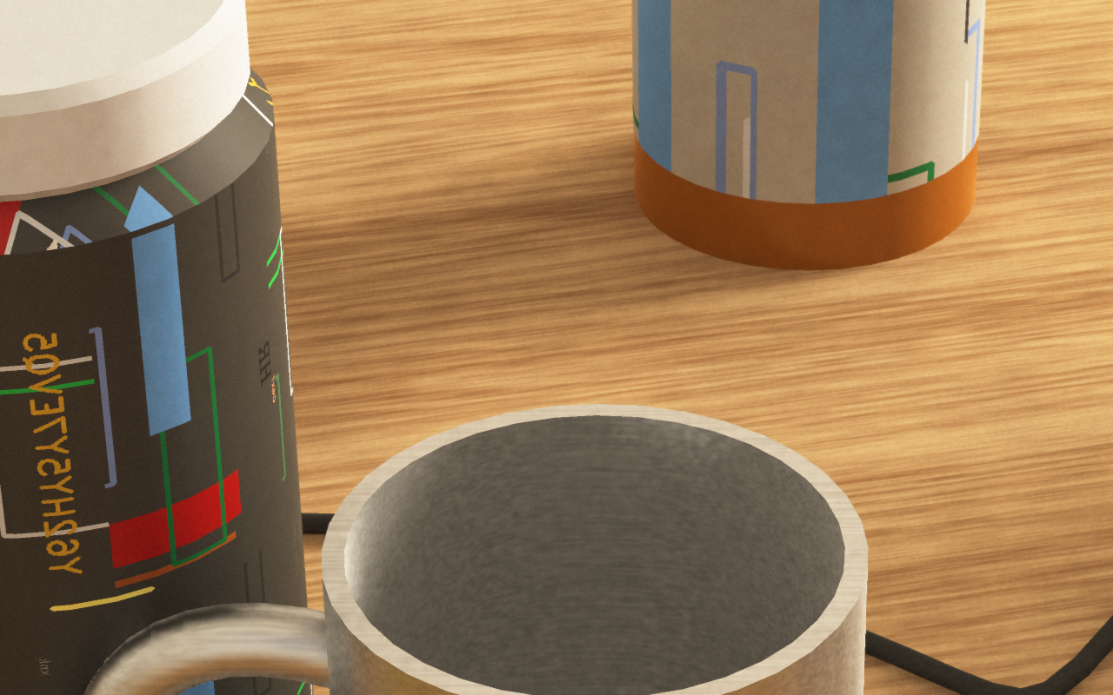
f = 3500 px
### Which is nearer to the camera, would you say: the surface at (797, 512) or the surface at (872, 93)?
the surface at (797, 512)

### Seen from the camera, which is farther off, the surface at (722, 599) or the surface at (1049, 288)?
the surface at (1049, 288)

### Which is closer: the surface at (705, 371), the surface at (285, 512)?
the surface at (285, 512)

